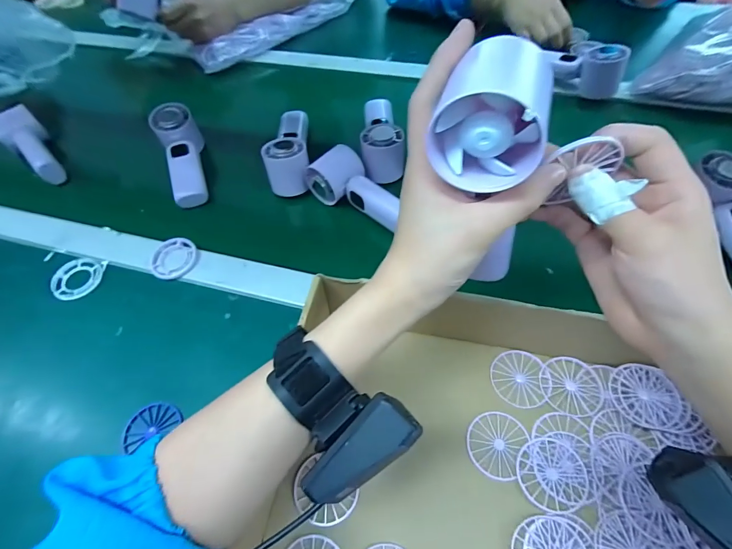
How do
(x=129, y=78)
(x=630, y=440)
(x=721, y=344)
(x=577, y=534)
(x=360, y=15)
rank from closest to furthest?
(x=721, y=344), (x=577, y=534), (x=630, y=440), (x=360, y=15), (x=129, y=78)

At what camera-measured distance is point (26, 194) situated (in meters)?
0.524

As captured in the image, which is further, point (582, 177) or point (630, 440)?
point (630, 440)

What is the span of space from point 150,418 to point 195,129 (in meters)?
0.386

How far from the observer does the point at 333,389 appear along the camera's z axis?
0.701 ft

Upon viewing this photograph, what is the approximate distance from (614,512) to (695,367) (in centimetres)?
14.1

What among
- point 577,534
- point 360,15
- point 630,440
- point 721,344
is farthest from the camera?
point 360,15

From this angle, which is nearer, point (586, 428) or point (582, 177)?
point (582, 177)

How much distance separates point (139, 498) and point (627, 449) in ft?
1.090

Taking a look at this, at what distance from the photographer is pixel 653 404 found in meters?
0.297

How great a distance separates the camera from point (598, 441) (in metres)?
0.295

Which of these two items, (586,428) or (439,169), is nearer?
(439,169)

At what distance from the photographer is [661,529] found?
25.9 centimetres

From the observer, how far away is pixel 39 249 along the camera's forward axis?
457mm

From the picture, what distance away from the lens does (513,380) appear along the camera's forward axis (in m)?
0.330

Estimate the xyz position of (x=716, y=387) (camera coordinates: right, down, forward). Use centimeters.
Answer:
(18.2, 5.9, 19.3)

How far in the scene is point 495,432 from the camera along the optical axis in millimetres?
308

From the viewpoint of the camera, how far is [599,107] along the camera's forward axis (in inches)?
22.55

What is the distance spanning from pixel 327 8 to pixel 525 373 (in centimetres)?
76.1

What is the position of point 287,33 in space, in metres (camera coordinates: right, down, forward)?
(-0.147, -0.453, 0.701)

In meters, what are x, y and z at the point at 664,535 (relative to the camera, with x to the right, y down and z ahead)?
(0.206, 0.180, 0.257)

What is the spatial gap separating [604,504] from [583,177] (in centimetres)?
23.7

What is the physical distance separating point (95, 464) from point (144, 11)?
696 mm
